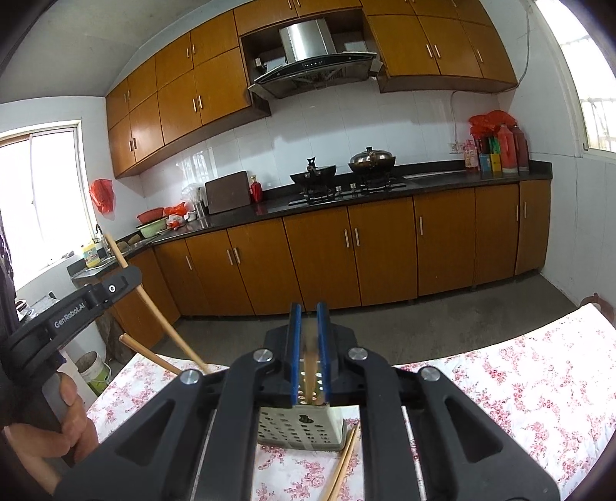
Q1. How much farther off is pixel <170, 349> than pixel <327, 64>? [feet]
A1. 1.1ft

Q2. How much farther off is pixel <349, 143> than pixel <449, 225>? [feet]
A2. 1.5ft

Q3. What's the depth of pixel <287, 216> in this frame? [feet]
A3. 4.4ft

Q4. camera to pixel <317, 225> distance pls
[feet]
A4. 4.4ft

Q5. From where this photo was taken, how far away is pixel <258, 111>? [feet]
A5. 4.8ft

